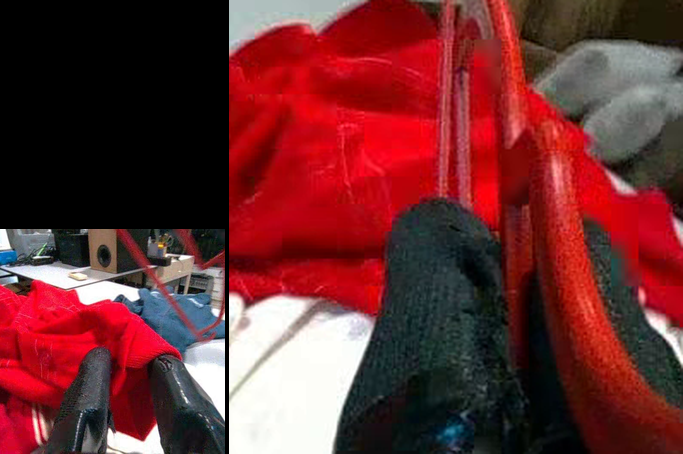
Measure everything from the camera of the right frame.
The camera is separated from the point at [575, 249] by 6.8 cm.
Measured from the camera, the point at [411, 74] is 37.0 cm away.
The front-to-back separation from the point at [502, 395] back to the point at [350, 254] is 23.3 cm.
